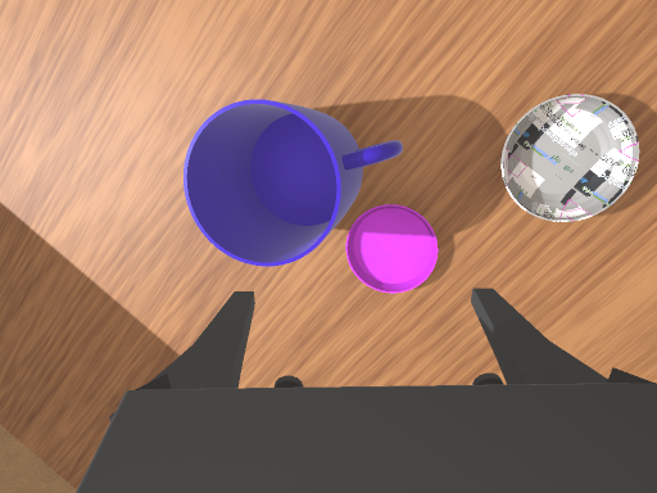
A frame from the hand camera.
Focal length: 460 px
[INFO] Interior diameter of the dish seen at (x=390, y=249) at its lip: 3 inches
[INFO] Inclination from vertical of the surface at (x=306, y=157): 90°
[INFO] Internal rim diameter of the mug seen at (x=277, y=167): 4 inches
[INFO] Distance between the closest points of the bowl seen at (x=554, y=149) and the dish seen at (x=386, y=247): 2 inches
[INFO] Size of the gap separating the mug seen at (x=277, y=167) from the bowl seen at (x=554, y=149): 3 inches
